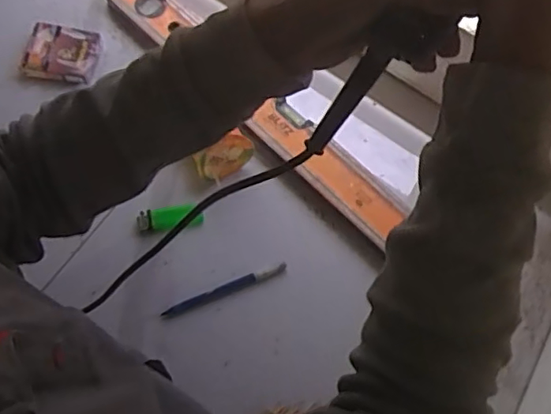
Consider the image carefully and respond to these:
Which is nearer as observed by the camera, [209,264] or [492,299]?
[492,299]

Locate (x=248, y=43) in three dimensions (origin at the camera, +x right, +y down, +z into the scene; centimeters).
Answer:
(-1.6, -9.4, 33.4)

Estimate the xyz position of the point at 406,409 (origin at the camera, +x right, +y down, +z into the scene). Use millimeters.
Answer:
(68, 105, 300)

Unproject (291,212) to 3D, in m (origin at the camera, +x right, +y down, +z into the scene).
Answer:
(0.019, 0.007, 0.666)

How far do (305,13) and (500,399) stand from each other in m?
0.490

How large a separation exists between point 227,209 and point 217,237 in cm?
3.4

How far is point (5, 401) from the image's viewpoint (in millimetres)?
197

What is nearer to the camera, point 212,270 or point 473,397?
point 473,397

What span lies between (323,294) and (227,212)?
0.145 m

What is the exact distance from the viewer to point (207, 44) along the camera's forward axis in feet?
1.101

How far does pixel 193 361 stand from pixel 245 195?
0.639ft

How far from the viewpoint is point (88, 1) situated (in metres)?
0.767

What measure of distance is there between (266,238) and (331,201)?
0.087 meters

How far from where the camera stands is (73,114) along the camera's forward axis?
0.387 m

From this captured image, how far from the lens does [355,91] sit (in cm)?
34.7

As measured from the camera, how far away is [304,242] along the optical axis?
0.658 meters

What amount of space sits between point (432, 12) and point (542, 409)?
43.9cm

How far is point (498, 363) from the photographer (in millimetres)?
303

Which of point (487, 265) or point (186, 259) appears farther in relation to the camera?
point (186, 259)

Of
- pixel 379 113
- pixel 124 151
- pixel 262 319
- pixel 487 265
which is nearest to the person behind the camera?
pixel 487 265

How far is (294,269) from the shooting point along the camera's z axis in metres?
0.652

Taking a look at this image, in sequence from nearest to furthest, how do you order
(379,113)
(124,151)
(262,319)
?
1. (124,151)
2. (262,319)
3. (379,113)

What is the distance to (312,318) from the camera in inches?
24.81
